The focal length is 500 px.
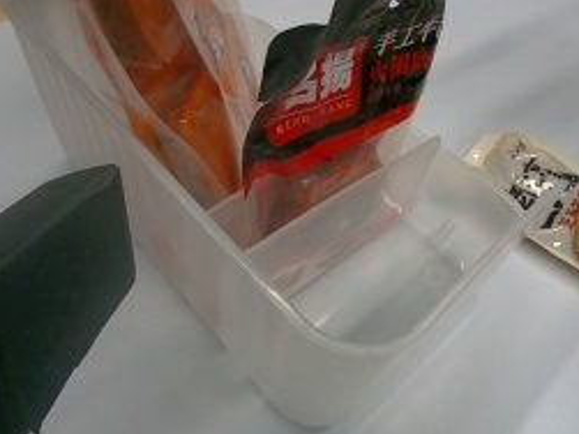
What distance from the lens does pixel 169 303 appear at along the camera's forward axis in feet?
0.776

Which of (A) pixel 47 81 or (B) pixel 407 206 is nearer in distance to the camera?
(A) pixel 47 81

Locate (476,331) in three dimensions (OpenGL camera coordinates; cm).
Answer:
(9.2, -5.6, -24.0)

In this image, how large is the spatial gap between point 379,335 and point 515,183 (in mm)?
143

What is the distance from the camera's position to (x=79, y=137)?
0.233m

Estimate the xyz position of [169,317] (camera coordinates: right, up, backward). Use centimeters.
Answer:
(-5.3, -4.5, -23.2)

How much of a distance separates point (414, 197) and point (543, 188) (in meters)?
0.097

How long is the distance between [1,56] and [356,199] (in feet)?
0.926

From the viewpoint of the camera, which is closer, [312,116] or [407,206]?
[312,116]

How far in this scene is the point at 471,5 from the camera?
482 millimetres

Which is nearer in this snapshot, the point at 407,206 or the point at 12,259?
the point at 12,259

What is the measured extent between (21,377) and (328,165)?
0.465ft

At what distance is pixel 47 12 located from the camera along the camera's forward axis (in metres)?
0.248

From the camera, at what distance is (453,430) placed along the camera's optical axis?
8.16 inches

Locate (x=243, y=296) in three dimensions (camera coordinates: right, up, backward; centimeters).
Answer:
(-1.4, -2.4, -15.7)

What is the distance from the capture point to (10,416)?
6.5 centimetres

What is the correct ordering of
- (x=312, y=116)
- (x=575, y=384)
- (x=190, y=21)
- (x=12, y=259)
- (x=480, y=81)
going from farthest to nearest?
1. (x=480, y=81)
2. (x=575, y=384)
3. (x=190, y=21)
4. (x=312, y=116)
5. (x=12, y=259)

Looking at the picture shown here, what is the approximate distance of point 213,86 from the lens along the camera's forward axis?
0.634 feet

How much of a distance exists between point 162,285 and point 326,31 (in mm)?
152

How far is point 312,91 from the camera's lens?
0.162 metres

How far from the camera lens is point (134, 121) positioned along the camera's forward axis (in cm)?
17.2

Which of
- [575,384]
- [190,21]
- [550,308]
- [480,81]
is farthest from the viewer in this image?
[480,81]

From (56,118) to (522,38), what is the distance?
405mm
